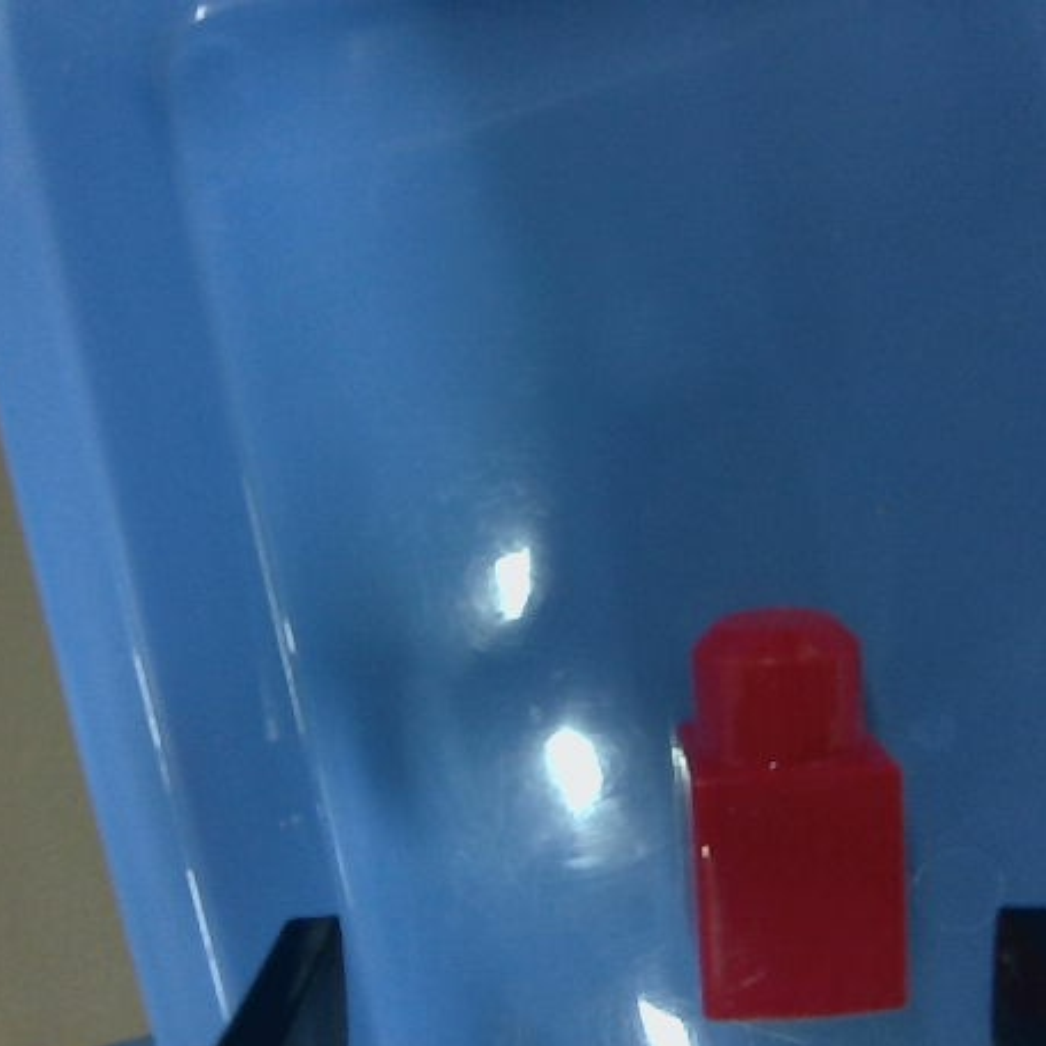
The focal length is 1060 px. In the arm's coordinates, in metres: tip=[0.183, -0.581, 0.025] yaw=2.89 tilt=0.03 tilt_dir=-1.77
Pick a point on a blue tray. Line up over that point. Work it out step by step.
Blue tray: at (448, 354)
Spot straight below the gripper: (651, 862)
Error right in the image: about -0.033 m
Error up in the image: about 0.090 m
Image right, in the arm's axes = (cos(yaw), sin(yaw)) = (cos(2.89), sin(2.89)) = (-0.969, 0.249)
Image up, in the arm's axes = (-sin(yaw), cos(yaw)) = (-0.249, -0.969)
Move = error right * image right + error up * image up = -0.033 * (-0.969, 0.249) + 0.090 * (-0.249, -0.969) = (0.010, -0.095) m
Goal = tip + move = (0.183, -0.581) + (0.010, -0.095) = (0.193, -0.676) m
Length of the move = sqrt(0.010^2 + (-0.095)^2) = 0.096 m
Lined up before moving (within 0.02 m)? 0.096 >= 0.02, so no
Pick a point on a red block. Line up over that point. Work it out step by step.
Red block: at (794, 790)
Spot straight below the gripper: (651, 862)
Error right in the image: about 0.020 m
Error up in the image: about 0.022 m
Image right, in the arm's axes = (cos(yaw), sin(yaw)) = (cos(2.89), sin(2.89)) = (-0.969, 0.249)
Image up, in the arm's axes = (-sin(yaw), cos(yaw)) = (-0.249, -0.969)
Move = error right * image right + error up * image up = 0.020 * (-0.969, 0.249) + 0.022 * (-0.249, -0.969) = (-0.025, -0.016) m
Goal = tip + move = (0.183, -0.581) + (-0.025, -0.016) = (0.158, -0.597) m
Length of the move = sqrt((-0.025)^2 + (-0.016)^2) = 0.030 m
Lined up before moving (within 0.02 m)? 0.030 >= 0.02, so no
